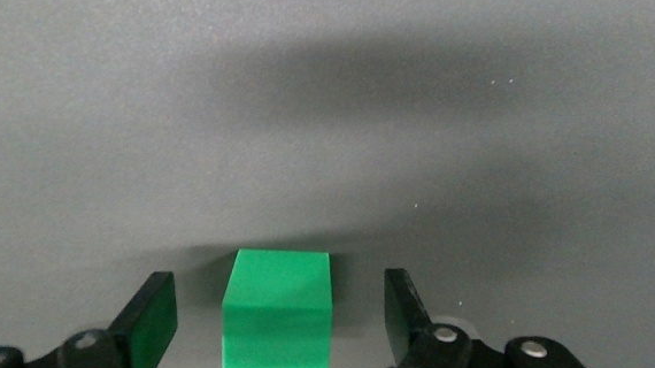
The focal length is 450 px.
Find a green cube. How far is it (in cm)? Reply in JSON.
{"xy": [279, 337], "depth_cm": 14.1}
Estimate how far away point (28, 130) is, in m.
0.159
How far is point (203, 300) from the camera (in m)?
0.175
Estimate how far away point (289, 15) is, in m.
0.148
